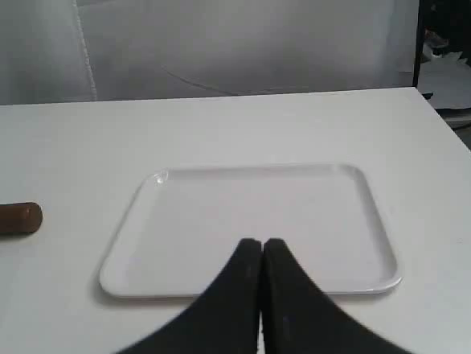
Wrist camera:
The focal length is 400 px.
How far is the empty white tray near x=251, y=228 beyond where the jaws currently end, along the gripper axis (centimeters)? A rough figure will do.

26

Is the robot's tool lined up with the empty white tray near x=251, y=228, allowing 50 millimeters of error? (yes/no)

No

